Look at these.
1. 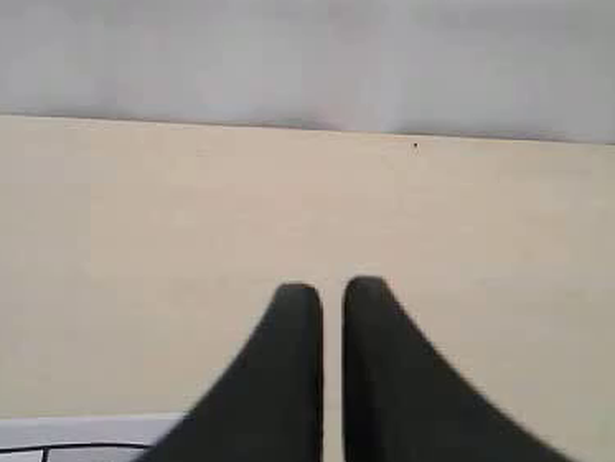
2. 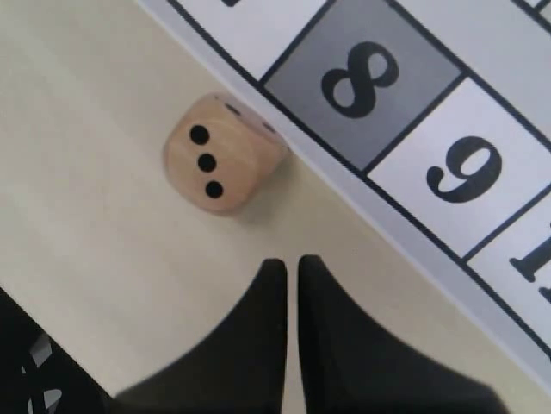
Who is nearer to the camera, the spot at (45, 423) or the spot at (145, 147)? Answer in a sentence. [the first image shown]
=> The spot at (45, 423) is nearer.
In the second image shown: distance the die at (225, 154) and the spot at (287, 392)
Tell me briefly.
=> 108 millimetres
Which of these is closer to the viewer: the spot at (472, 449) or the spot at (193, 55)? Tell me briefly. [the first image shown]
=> Should be the spot at (472, 449).
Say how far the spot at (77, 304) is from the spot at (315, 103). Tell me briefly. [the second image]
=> Somewhere around 122 millimetres.
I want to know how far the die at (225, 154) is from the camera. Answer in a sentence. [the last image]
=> It's roughly 121 millimetres from the lens.
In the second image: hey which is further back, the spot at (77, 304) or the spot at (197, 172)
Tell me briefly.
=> Looks like the spot at (77, 304).
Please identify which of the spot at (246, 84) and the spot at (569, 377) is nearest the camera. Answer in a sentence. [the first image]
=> The spot at (569, 377) sits closer.
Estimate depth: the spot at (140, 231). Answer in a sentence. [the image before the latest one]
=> Its depth is about 551 millimetres.
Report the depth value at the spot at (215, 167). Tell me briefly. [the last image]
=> Looks like 123 millimetres.
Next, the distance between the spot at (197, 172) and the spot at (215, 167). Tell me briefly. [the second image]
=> roughly 6 millimetres
